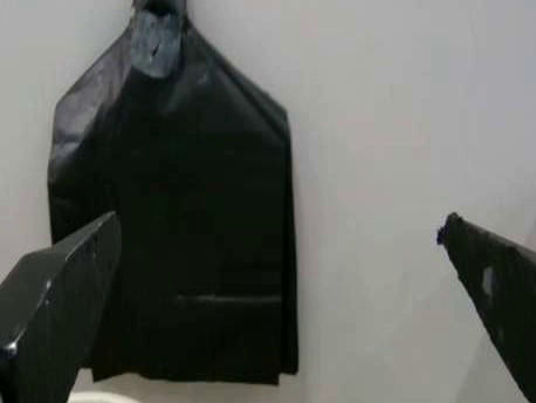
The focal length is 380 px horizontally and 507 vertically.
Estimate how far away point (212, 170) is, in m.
0.474
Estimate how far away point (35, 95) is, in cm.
51.8
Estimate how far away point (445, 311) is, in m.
0.529
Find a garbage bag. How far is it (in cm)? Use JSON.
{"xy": [169, 139], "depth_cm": 46.3}
